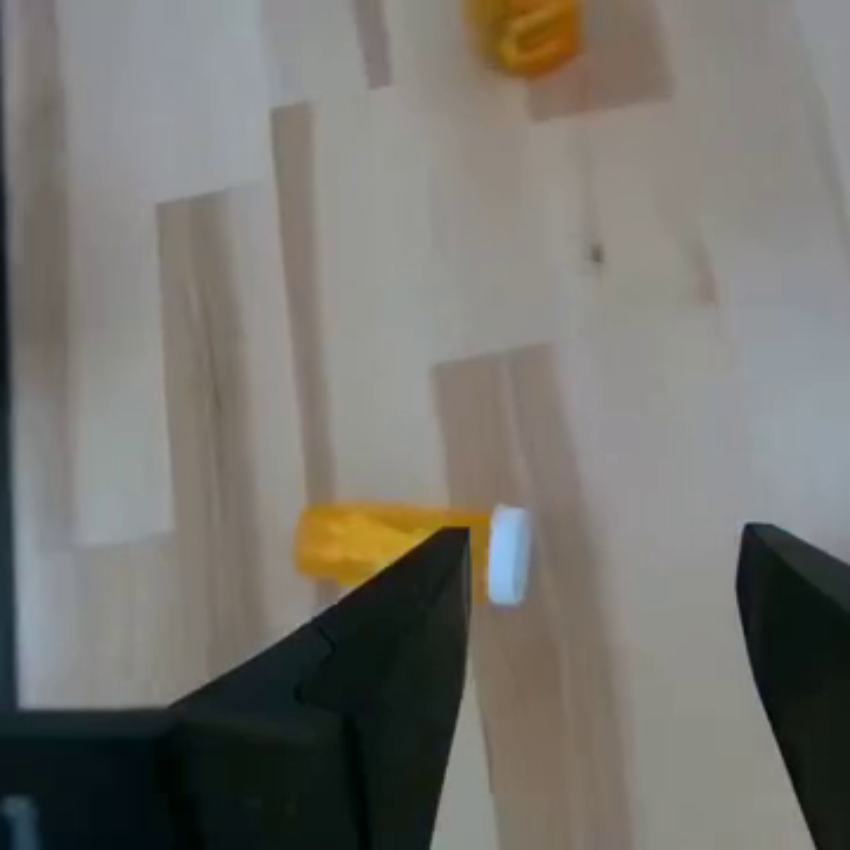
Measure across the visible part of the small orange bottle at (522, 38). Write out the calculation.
True size ≈ 3.4 cm
Edge pixels: (475, 38), (579, 38)
Size in pixels = 579 - 475 = 104 px
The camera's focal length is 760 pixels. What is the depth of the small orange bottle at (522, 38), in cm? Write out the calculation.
Depth = focal length · true size / size in pixels = 760 · 3.4 / 104 = 24.8 cm
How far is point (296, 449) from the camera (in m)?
0.237
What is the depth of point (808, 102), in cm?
23.9
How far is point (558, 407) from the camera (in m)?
0.230
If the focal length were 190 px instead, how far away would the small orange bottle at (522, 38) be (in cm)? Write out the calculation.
Depth = focal length · true size / size in pixels = 190 · 3.4 / 104 = 6.2 cm
